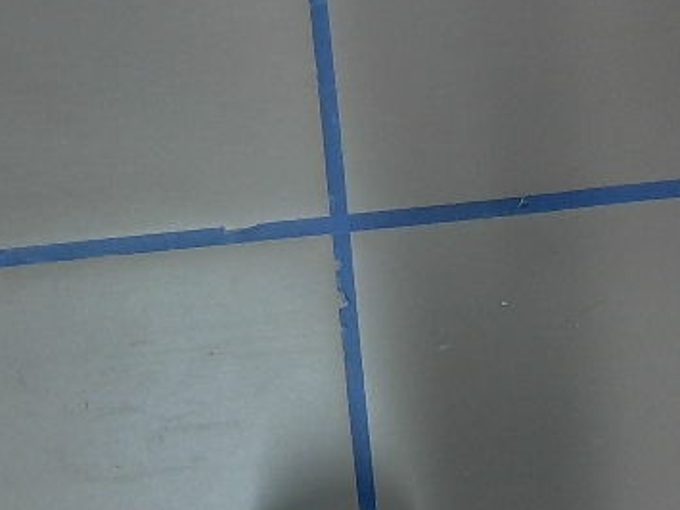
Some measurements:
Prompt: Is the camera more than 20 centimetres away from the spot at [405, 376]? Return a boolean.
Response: True

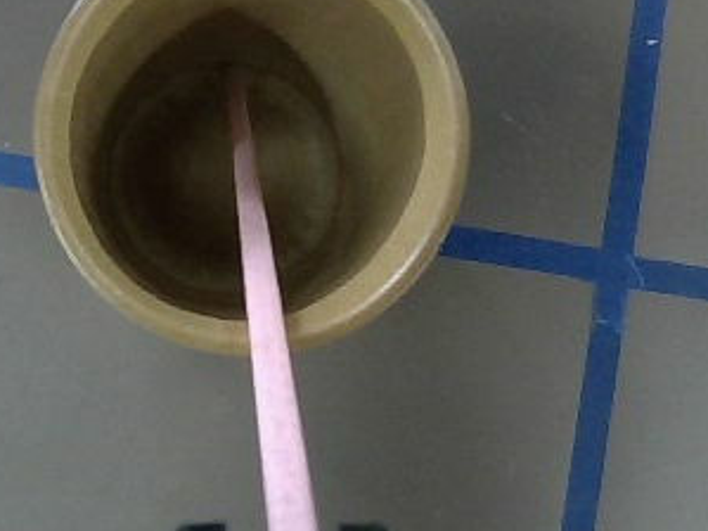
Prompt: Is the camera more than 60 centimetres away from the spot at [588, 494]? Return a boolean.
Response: False

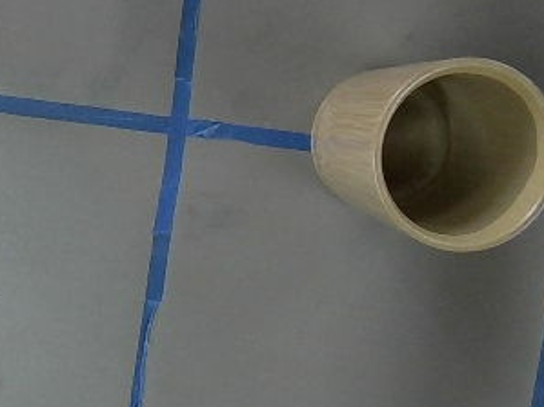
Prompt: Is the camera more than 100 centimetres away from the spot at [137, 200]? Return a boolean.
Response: False

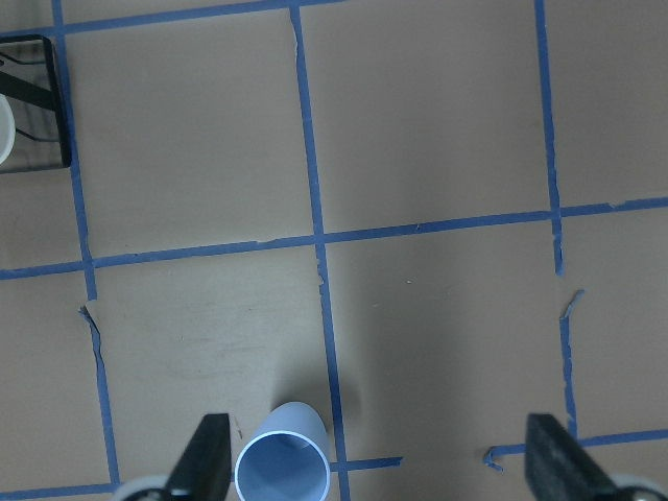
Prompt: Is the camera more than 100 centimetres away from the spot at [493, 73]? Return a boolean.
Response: False

